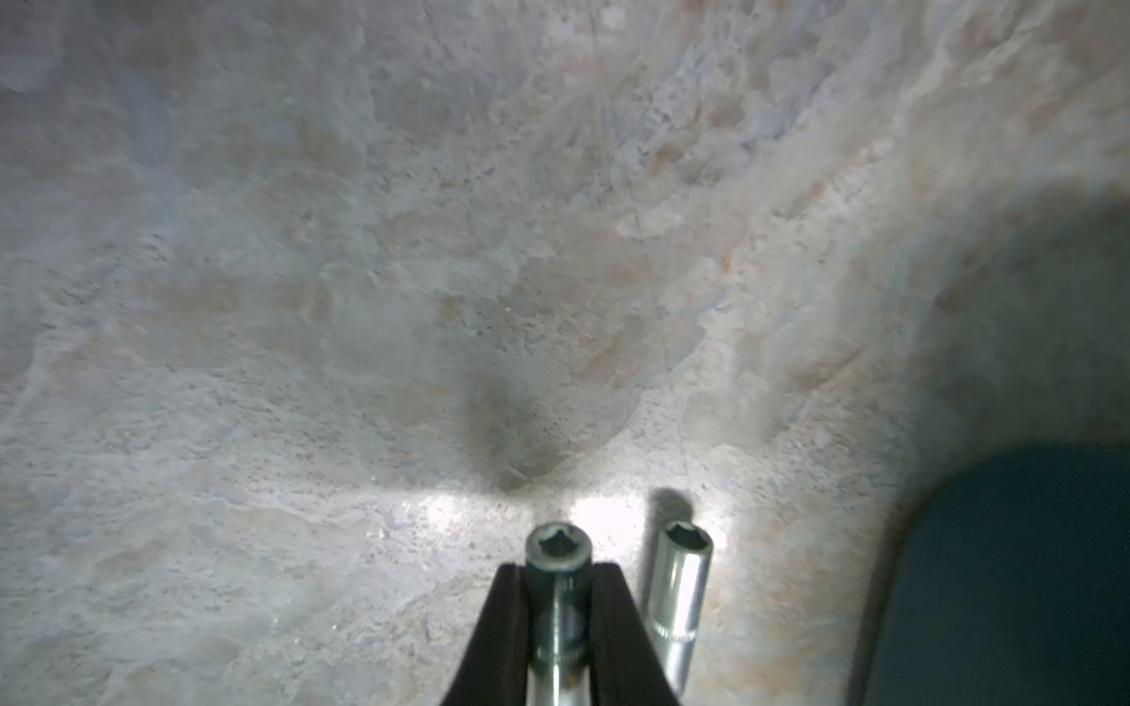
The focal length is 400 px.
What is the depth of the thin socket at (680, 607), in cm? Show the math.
Actual size: about 1.4 cm
Opposite edges: (648, 602), (700, 611)
Size in the image = sqrt((700 - 648)^2 + (611 - 602)^2) = 53 px
Depth = focal length * actual size / size in the image = 400 * 1.4 / 53 = 10.6 cm
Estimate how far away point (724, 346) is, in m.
0.11
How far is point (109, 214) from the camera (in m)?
0.10
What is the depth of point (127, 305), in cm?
10.4
